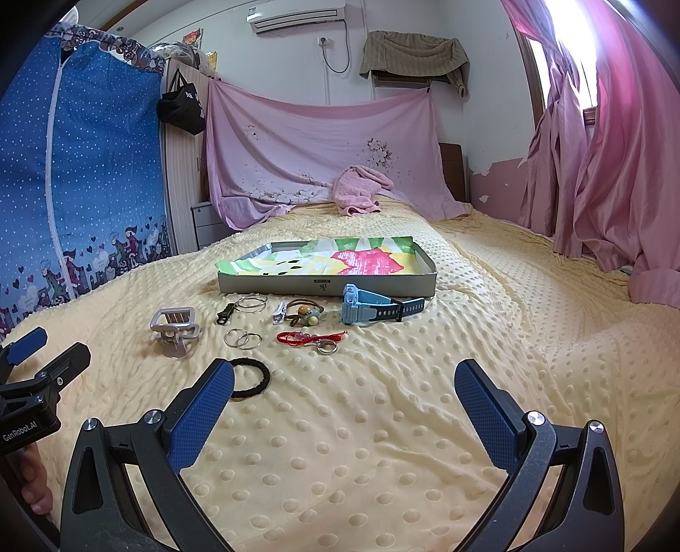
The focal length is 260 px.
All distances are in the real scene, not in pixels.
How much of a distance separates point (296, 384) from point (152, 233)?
1.254 m

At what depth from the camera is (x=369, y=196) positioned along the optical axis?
1.325m

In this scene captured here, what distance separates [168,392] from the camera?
0.630 feet

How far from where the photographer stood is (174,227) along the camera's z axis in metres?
1.307

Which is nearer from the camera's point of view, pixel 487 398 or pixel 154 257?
pixel 487 398

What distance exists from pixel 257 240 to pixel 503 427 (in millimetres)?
719

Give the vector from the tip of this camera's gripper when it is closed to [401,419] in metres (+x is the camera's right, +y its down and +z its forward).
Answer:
(0.045, 0.065, 0.049)

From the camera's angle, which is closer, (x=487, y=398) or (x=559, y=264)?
(x=487, y=398)

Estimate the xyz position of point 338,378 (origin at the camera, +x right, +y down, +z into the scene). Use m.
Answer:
(-0.003, 0.077, 0.208)

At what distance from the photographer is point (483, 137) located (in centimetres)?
135.4

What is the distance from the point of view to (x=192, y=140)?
1343mm

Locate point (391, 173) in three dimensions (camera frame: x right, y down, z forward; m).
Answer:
(0.349, -0.789, 1.686)

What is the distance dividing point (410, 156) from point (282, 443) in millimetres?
1898

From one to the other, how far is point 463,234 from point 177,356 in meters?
1.120

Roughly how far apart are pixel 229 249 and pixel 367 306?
48.1 cm

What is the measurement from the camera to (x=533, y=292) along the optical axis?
484 mm

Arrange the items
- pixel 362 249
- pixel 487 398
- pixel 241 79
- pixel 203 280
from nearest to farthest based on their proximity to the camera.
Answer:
1. pixel 487 398
2. pixel 203 280
3. pixel 362 249
4. pixel 241 79

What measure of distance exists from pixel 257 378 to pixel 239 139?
1.847 meters

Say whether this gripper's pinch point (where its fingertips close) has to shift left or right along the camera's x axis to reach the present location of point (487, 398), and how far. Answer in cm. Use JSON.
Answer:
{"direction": "right", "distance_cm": 5.0}

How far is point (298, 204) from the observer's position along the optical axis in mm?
1434

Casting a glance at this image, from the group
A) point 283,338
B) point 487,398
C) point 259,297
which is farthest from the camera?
point 259,297

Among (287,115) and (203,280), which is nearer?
(203,280)

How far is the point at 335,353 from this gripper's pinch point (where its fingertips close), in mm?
122

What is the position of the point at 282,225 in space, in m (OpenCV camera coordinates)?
(-0.252, -0.261, 1.072)

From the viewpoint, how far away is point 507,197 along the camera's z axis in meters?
1.226

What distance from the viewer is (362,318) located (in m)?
0.298

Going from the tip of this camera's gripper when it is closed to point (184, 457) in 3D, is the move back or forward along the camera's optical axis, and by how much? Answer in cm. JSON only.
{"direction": "back", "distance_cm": 7.2}
